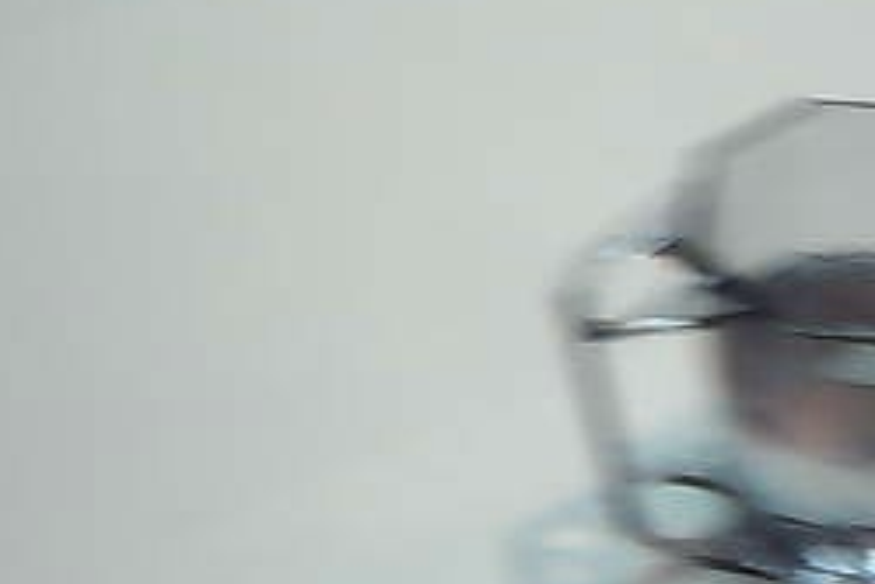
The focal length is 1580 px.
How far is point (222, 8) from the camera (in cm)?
60.5
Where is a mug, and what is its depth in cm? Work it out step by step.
Location: (848, 257)
Edge pixels: (755, 576), (843, 101)
Apparent span = √((843 - 755)² + (576 - 101)²) = 483 px
True span ≈ 11.2 cm
Depth = focal length · true span / apparent span = 1580 · 11.2 / 483 = 36.6 cm
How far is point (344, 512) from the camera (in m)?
0.406
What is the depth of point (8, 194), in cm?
52.2
